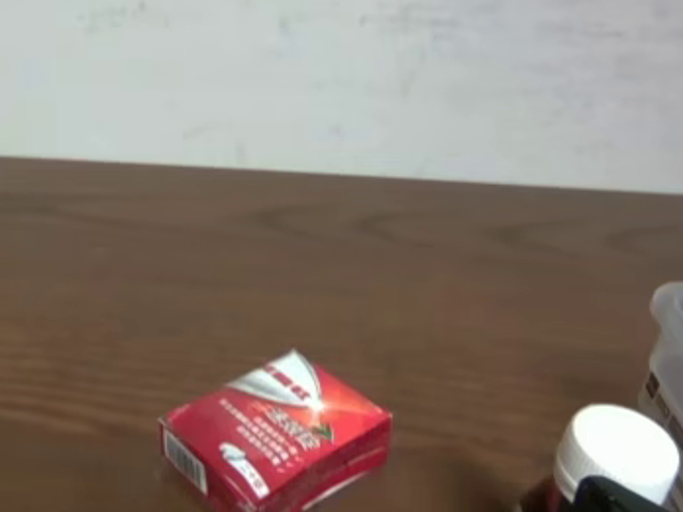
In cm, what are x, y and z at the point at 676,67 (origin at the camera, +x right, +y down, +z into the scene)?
(28.6, -16.2, 60.4)

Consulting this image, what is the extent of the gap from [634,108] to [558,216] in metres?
0.126

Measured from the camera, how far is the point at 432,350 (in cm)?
40.5

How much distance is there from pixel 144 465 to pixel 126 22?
1.396 feet

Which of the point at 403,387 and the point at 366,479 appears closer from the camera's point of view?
the point at 366,479

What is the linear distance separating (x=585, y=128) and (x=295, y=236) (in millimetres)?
300

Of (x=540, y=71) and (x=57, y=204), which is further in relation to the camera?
(x=540, y=71)

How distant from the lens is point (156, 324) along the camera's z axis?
399 mm

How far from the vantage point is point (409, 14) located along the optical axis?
57.4 cm

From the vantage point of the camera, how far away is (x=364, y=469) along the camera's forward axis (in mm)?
305

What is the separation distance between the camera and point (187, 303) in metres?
0.422

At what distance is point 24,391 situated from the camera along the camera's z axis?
33.2 cm

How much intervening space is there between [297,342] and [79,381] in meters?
0.133

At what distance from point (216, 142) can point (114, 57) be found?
0.123m

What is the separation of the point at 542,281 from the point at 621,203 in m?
0.186

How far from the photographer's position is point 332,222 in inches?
21.41

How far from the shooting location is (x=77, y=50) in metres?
0.576

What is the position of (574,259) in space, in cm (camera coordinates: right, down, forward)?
(17.8, 0.4, 52.5)

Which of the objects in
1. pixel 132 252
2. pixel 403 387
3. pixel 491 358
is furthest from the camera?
pixel 132 252

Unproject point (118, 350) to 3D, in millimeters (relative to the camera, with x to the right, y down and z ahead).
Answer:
(-135, 57, 371)

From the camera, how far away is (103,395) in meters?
0.338

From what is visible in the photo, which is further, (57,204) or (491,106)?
(491,106)

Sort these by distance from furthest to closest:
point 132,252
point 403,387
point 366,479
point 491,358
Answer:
point 132,252, point 491,358, point 403,387, point 366,479
